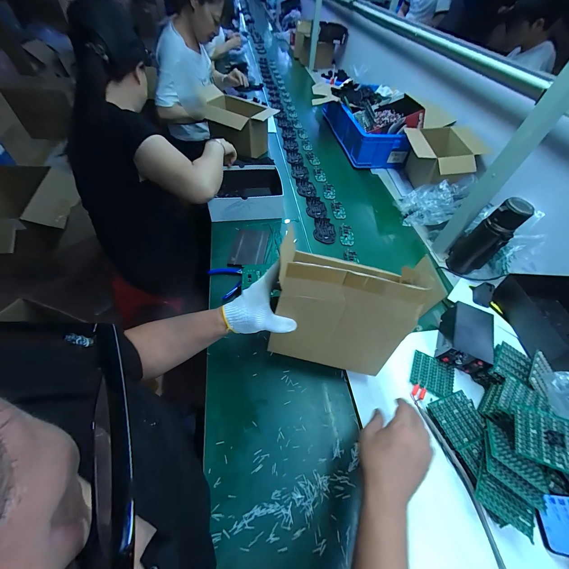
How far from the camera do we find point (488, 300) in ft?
2.26

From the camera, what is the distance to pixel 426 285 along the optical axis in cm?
37.7

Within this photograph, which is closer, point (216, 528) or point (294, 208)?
point (216, 528)

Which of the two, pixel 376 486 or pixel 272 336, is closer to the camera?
pixel 376 486

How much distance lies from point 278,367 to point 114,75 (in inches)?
34.06

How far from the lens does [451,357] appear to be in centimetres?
54.5

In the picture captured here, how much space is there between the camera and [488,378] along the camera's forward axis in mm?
535

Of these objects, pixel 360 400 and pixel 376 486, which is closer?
pixel 376 486

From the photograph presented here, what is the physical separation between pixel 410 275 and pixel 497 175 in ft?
1.56

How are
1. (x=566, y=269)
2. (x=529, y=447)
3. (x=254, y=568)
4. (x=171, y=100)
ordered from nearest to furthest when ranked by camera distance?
(x=254, y=568)
(x=529, y=447)
(x=566, y=269)
(x=171, y=100)

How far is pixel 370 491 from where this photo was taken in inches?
12.84

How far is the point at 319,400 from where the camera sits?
0.52m

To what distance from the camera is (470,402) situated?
1.655 ft

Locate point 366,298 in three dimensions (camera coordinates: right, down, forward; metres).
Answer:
(0.130, 0.022, 0.400)

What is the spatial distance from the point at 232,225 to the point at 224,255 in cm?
11.8

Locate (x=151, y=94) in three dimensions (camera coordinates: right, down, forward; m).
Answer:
(-0.649, -0.925, 1.236)

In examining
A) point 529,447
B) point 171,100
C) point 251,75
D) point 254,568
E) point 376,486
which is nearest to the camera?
point 376,486

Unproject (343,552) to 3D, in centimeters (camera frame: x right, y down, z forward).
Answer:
(9.0, 41.2, 39.0)

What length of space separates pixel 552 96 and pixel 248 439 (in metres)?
0.88

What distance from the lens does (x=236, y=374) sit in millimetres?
535

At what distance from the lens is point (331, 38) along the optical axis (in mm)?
2013

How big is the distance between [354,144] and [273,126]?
39.6cm

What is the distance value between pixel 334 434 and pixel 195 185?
61.2 centimetres
